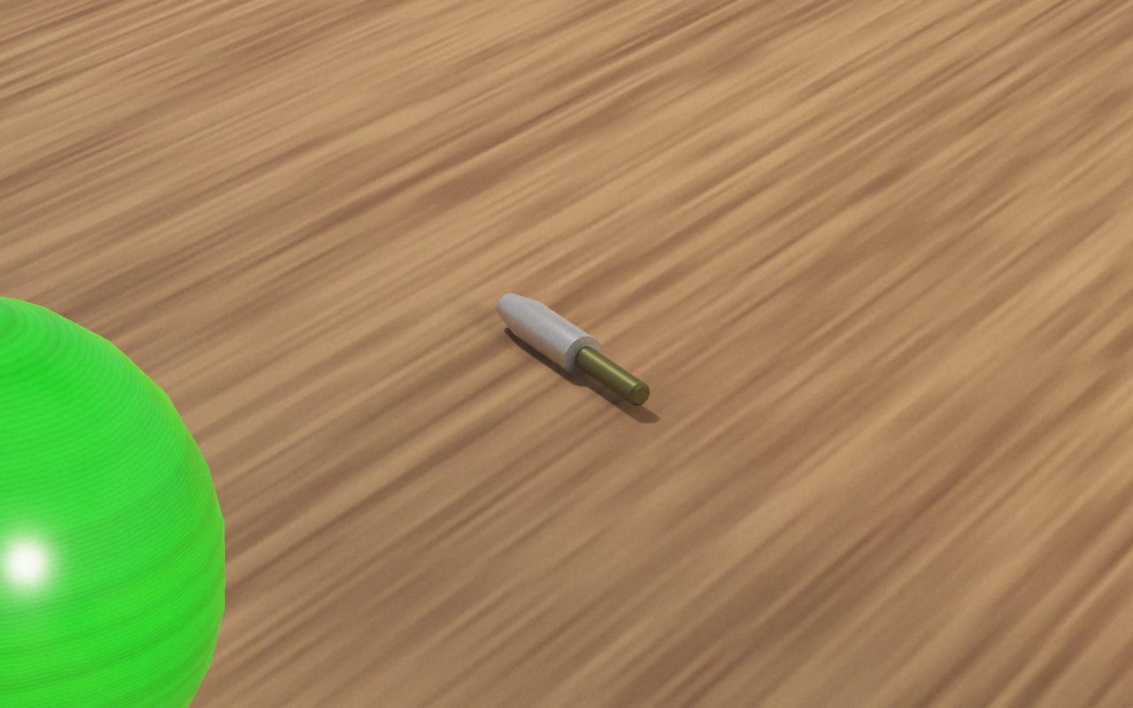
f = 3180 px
Need the closer of the spot at (635, 641) and the plug at (567, 346) to the camera.
Answer: the spot at (635, 641)
Need the closer of the spot at (995, 225) and the spot at (109, 405) to the camera.
Answer: the spot at (109, 405)
Need the closer of the spot at (791, 47) and the spot at (314, 454) to the camera.
Answer: the spot at (314, 454)
Need the closer of the spot at (25, 282) and the spot at (130, 701) to the camera.
Answer: the spot at (130, 701)
